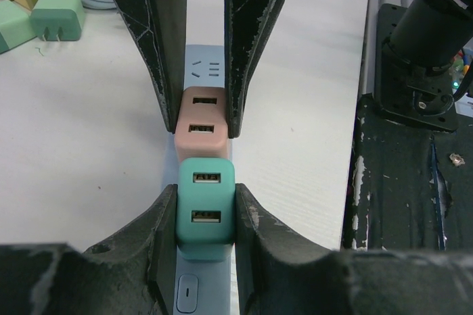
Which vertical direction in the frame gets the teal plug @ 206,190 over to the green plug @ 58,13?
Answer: Up
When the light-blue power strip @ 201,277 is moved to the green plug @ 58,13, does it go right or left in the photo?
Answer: Left
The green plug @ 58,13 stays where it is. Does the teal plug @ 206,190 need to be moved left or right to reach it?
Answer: Left
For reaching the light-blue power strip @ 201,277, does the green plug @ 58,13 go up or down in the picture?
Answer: Down
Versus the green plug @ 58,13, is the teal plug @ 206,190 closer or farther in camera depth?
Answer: Closer
